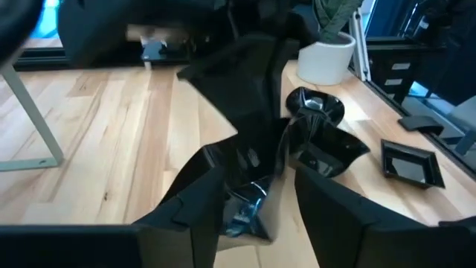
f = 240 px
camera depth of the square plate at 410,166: 28.2 cm
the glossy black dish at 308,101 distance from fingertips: 28.3 cm
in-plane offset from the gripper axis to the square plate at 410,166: 19.2 cm to the right; 7.4 cm down
